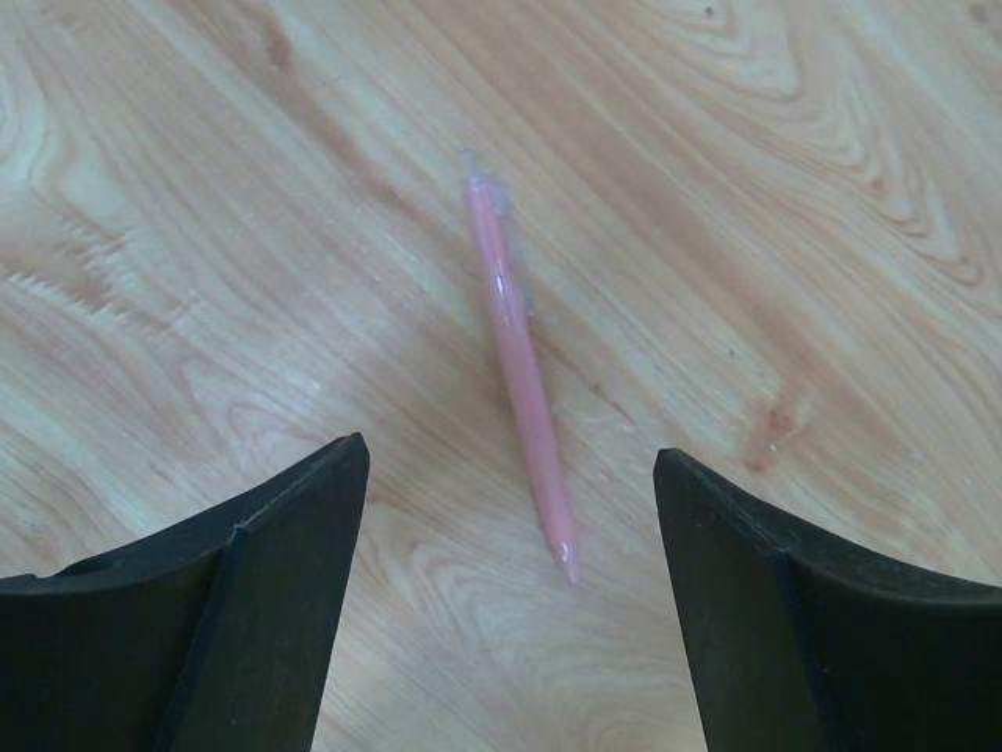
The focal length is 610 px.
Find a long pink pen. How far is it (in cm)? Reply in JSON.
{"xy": [486, 202], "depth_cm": 20.1}
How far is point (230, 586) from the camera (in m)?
0.08
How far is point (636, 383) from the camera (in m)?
0.21
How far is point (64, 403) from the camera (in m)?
0.19
